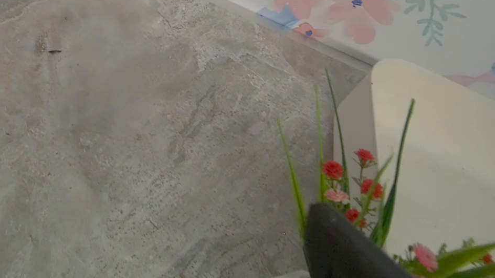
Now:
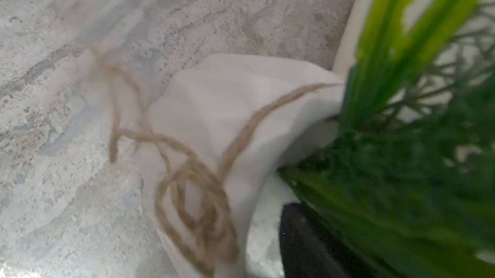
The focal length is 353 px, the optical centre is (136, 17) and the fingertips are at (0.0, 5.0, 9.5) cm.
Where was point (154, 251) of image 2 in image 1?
out of view
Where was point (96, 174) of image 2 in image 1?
out of view
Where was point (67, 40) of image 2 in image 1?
[163, 271]
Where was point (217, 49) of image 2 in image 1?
out of view
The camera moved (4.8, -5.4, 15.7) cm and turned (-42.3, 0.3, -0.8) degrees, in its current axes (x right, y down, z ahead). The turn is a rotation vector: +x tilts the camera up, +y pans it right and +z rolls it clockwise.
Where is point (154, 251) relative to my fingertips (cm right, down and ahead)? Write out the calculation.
Match in image 1: out of view, so can't triangulate
Depth by eye ≈ 16.3 cm
Right of the camera ≈ 0.9 cm
Down from the camera ≈ 10.1 cm
Offset = (right, down, depth) − fingertips = (0.9, 10.1, 16.3) − (0.0, 5.0, 9.5) = (0.9, 5.1, 6.8) cm
If I closed now, would that point be between the fingertips? no
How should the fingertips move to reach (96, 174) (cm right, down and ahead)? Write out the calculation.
Match in image 1: out of view, so can't triangulate
Depth by eye ≈ 15.8 cm
Right of the camera ≈ -1.8 cm
Down from the camera ≈ 6.6 cm
Offset = (right, down, depth) − fingertips = (-1.8, 6.6, 15.8) − (0.0, 5.0, 9.5) = (-1.8, 1.6, 6.3) cm
If I closed now, would that point be between the fingertips? no
